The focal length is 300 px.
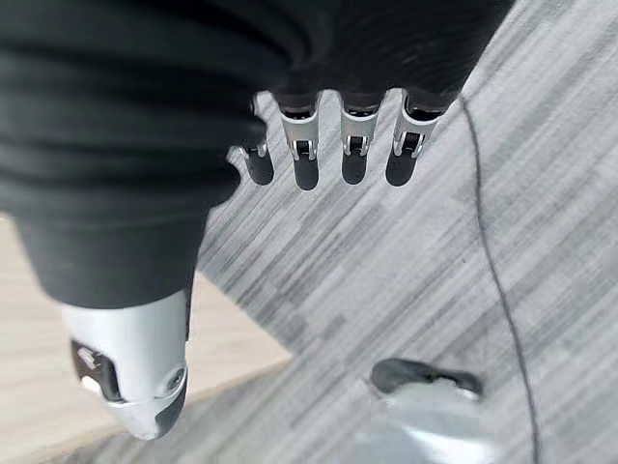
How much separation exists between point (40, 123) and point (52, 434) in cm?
27.7

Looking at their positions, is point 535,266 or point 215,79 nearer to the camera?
point 215,79

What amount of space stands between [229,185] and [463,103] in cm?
65.7

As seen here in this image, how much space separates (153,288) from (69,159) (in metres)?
0.063

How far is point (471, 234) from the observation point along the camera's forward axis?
555 millimetres

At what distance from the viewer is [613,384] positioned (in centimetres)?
45.4

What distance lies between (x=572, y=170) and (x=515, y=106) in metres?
0.147

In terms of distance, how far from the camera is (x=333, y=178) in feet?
2.242

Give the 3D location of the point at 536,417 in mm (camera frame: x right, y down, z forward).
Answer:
(386, 272, 485)

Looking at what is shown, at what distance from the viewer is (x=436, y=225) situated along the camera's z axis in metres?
0.580

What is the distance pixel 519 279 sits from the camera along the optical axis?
0.519 meters

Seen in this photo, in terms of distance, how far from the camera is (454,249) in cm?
56.4

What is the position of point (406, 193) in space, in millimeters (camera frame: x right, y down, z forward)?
(225, -105, 613)

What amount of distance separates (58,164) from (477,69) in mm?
727

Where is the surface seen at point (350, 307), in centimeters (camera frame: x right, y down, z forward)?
(11.5, 12.6, 62.6)

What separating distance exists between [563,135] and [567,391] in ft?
1.366

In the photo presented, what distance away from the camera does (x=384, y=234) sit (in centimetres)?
61.9

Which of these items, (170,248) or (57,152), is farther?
(170,248)

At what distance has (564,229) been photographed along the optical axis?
50.3 centimetres

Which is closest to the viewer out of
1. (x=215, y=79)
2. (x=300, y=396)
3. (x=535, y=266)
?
(x=215, y=79)

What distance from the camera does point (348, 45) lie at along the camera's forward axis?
65 mm

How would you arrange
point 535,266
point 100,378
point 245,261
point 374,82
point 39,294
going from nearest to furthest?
point 374,82 → point 100,378 → point 39,294 → point 535,266 → point 245,261

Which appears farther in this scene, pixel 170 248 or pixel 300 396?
pixel 300 396
